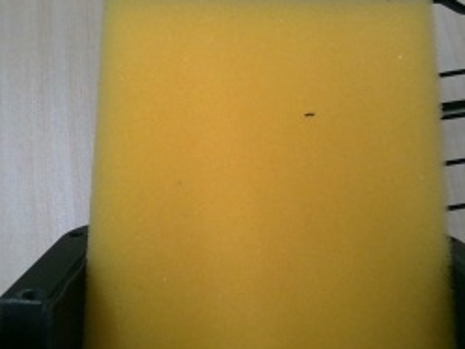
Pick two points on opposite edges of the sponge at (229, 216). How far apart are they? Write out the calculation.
Physical size: about 6.7 cm
Edge pixels: (92, 216), (443, 216)
Apparent size = 443 - 92 = 351 px
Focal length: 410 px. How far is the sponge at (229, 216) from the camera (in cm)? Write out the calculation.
Depth = focal length * physical size / apparent size = 410 * 6.7 / 351 = 7.8 cm
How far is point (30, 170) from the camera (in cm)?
18.7
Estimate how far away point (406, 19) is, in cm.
8.0
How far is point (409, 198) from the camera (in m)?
0.07
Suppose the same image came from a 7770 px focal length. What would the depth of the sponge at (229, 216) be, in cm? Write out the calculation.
Depth = focal length * physical size / apparent size = 7770 * 6.7 / 351 = 148.3 cm
